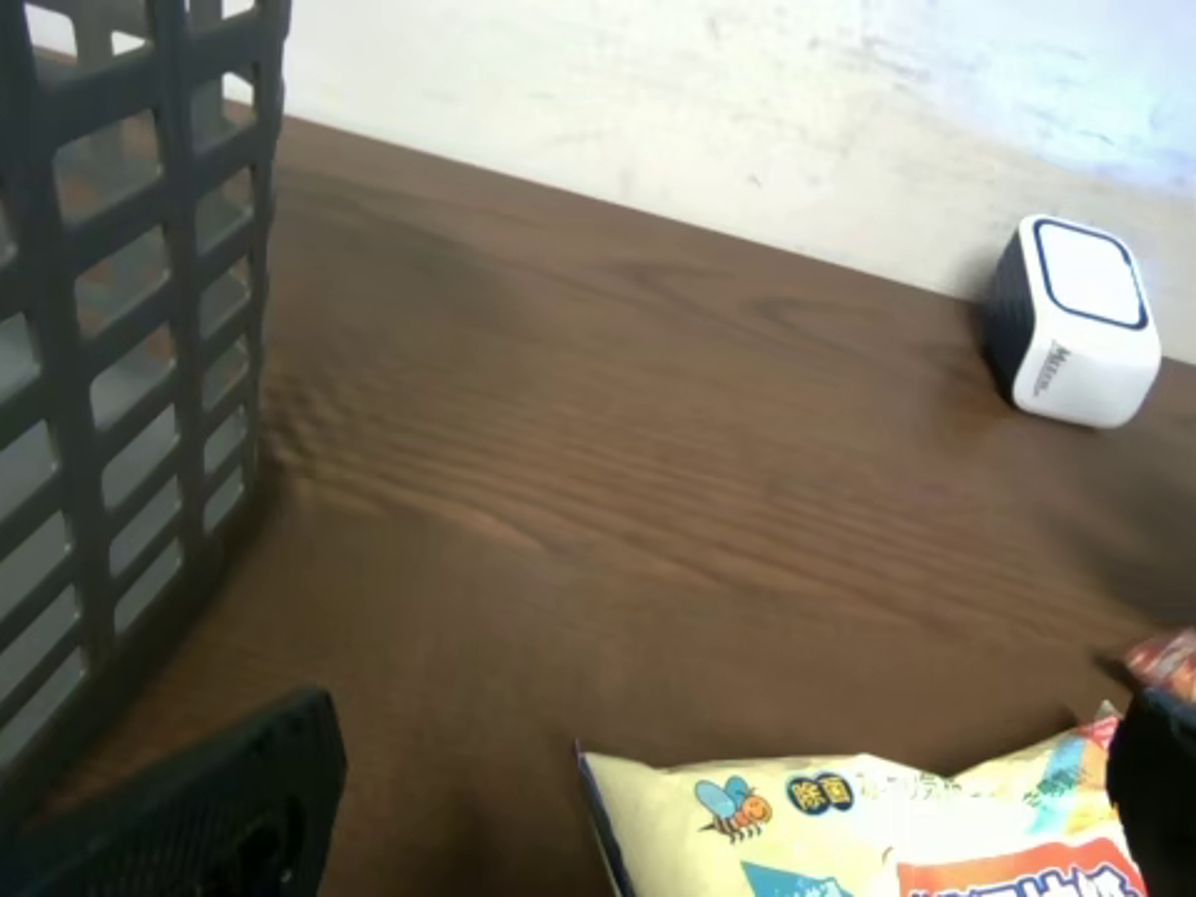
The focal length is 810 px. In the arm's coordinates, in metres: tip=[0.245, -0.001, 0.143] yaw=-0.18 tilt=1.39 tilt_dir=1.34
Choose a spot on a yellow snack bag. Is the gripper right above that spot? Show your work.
Yellow snack bag: at (915, 823)
Spot straight below the gripper: below the picture
Error right in the picture ~ 0.084 m
Error up in the picture ~ 0.056 m
Picture right, in the arm's axes = (cos(yaw), sin(yaw)) = (cos(-0.18), sin(-0.18)) = (0.984, -0.179)
Picture up, in the arm's axes = (-sin(yaw), cos(yaw)) = (0.179, 0.984)
Move = error right * picture right + error up * picture up = 0.084 * (0.984, -0.179) + 0.056 * (0.179, 0.984) = (0.093, 0.040) m
Goal = tip + move = (0.245, -0.001) + (0.093, 0.040) = (0.338, 0.039) m
Distance to move = sqrt(0.093**2 + 0.040**2) = 0.101 m
Lined up (within 0.02 m)? 0.101 >= 0.02, so no
